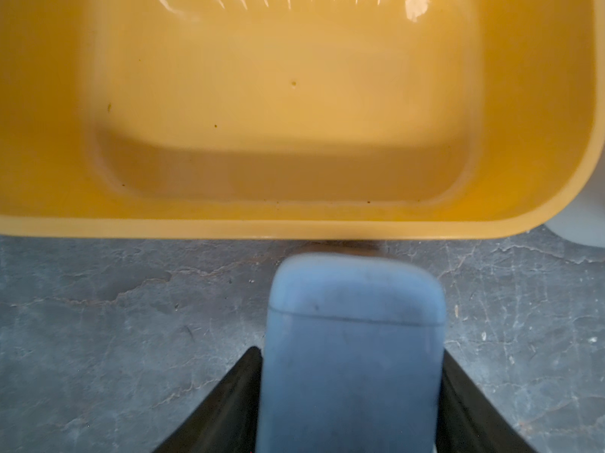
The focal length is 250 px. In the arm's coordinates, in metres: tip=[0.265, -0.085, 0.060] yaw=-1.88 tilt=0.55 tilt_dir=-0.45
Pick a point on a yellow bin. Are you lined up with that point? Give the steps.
Yellow bin: pixel (166, 118)
Going straight down, the gripper lands at: (340, 363)
Gap right in the image: about -0.093 m
Gap up in the image: about 0.107 m
Image right, in the arm's axes = (cos(yaw), sin(yaw)) = (cos(-1.88), sin(-1.88)) = (-0.304, -0.953)
Image up, in the arm's axes = (-sin(yaw), cos(yaw)) = (0.953, -0.304)
Move = gap right * image right + gap up * image up = -0.093 * (-0.304, -0.953) + 0.107 * (0.953, -0.304) = (0.130, 0.056) m
Goal = tip + move = (0.265, -0.085) + (0.130, 0.056) = (0.395, -0.029) m
Length of the move = sqrt(0.130^2 + 0.056^2) = 0.142 m
Lined up (within 0.02 m)? 0.142 >= 0.02, so no
